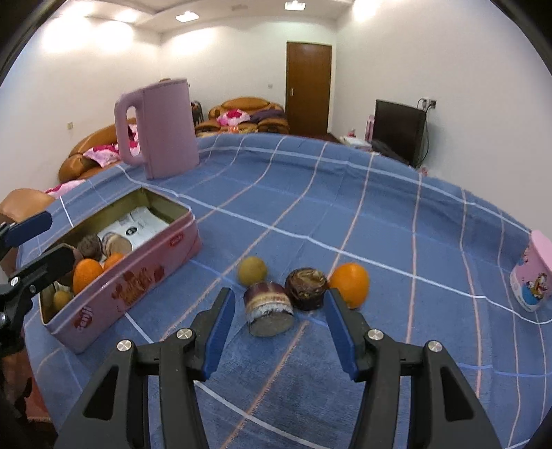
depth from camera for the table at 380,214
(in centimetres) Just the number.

28.7

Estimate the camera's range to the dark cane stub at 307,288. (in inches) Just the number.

6.4

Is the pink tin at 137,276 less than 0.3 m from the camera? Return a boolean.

True

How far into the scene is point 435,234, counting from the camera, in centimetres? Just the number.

24.9

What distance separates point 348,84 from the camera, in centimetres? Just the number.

278.4

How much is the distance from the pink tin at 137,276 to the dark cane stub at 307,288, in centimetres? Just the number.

15.3

